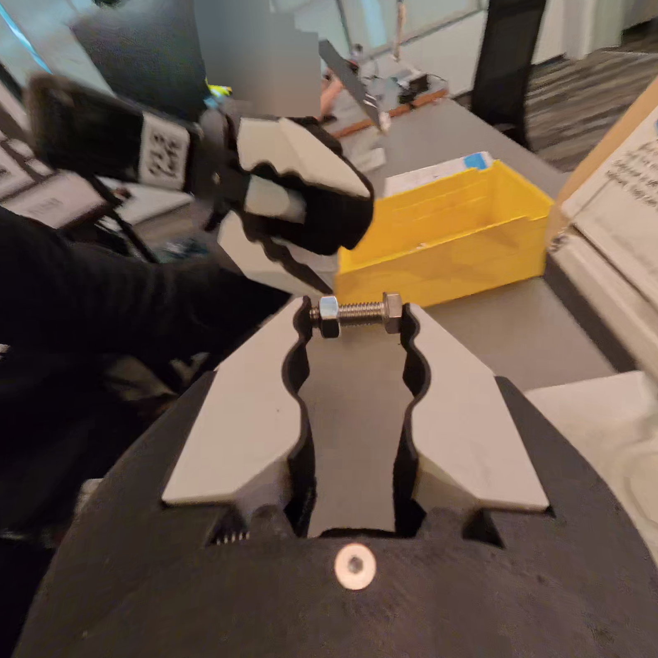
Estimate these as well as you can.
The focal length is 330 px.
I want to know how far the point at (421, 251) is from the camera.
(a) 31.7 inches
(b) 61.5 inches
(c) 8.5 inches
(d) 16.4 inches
d
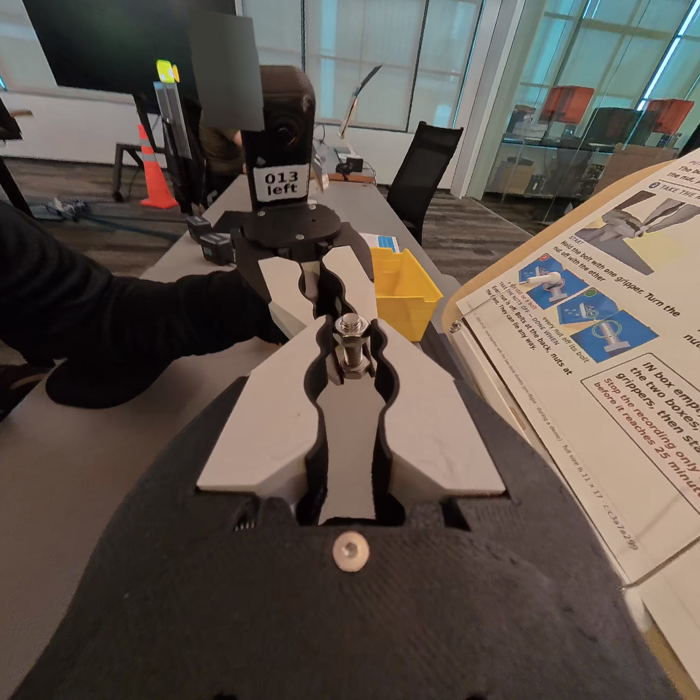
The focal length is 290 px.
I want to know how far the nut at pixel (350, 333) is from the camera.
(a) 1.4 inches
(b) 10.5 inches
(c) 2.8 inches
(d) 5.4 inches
d
